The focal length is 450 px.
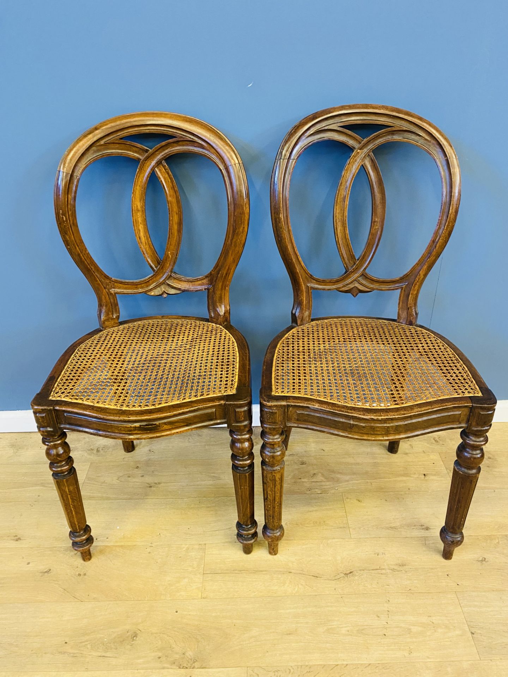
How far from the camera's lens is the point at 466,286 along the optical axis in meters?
1.49

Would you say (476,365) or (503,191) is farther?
(476,365)

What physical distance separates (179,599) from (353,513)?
22.0 inches

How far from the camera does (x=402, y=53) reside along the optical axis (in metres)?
1.19

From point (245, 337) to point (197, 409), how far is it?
55cm

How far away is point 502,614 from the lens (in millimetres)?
1090

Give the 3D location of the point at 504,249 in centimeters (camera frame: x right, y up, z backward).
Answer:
(81, 29, -144)

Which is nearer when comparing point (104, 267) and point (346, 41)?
point (346, 41)

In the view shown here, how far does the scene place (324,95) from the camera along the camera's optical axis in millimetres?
1237

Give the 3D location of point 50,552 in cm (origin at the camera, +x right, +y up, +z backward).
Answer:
(-58, -61, -127)

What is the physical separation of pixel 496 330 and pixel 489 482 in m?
0.52

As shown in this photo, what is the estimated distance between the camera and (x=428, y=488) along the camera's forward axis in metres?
1.44

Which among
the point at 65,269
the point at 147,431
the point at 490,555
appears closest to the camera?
the point at 147,431

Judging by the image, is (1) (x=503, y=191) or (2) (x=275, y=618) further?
(1) (x=503, y=191)

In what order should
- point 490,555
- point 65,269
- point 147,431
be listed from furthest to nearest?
point 65,269 > point 490,555 > point 147,431

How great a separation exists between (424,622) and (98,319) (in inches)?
46.2

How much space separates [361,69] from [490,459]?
4.30 ft

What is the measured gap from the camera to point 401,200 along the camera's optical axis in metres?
1.36

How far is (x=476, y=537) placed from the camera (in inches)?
50.4

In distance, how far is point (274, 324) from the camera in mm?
1552

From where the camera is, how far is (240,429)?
1.06m

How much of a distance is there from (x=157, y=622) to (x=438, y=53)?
164 centimetres

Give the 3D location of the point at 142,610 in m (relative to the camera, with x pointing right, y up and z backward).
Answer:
(-0.28, -0.68, -1.12)
